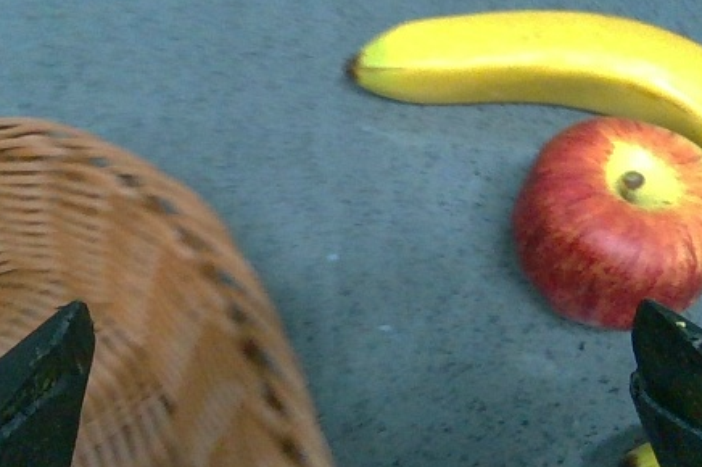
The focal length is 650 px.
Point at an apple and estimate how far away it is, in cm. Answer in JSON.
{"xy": [627, 218], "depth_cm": 19.8}
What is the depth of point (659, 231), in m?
0.195
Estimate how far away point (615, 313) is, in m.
0.209
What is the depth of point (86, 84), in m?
0.317
